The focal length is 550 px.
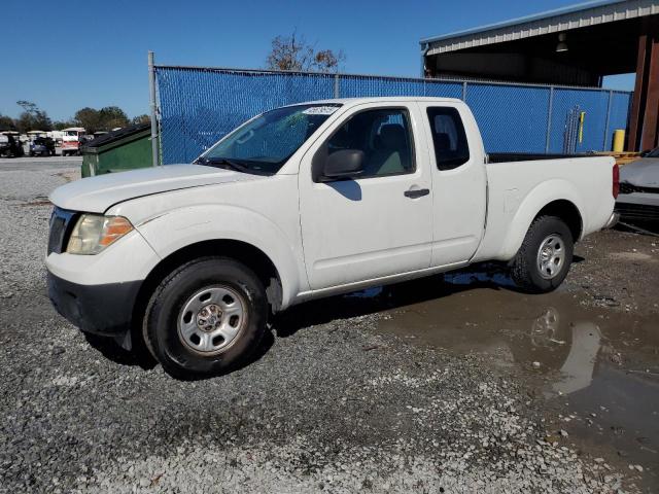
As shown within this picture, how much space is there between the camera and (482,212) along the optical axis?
468 cm

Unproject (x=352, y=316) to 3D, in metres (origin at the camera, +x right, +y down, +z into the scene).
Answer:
(0.20, 0.61, 4.82)

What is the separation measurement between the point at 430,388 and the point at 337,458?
96 cm

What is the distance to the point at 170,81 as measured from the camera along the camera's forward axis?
8469 millimetres

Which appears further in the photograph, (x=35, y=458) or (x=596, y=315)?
(x=596, y=315)

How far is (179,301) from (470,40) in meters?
15.6

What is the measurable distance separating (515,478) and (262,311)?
6.07 feet

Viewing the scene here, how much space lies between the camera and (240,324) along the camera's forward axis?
3631mm

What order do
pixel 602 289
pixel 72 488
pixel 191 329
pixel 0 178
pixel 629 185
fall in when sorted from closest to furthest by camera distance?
pixel 72 488, pixel 191 329, pixel 602 289, pixel 629 185, pixel 0 178

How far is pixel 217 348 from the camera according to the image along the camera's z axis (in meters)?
3.56

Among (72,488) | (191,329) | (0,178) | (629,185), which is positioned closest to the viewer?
(72,488)

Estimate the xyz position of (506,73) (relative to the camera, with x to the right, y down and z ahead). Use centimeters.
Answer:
(730, -717, 2256)

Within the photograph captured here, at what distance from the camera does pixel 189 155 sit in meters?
8.83

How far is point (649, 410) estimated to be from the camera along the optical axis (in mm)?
3213

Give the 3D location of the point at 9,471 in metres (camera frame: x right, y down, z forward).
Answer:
(-1.53, 1.08, 2.62)

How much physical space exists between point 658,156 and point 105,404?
9.04 meters

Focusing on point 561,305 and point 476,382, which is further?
point 561,305

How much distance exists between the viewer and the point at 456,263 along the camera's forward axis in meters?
4.70

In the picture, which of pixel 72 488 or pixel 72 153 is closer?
pixel 72 488

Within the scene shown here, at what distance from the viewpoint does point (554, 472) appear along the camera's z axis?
263 centimetres

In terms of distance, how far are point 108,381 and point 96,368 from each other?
0.76 feet

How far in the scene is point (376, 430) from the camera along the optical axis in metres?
2.99

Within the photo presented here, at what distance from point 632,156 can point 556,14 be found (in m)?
4.89
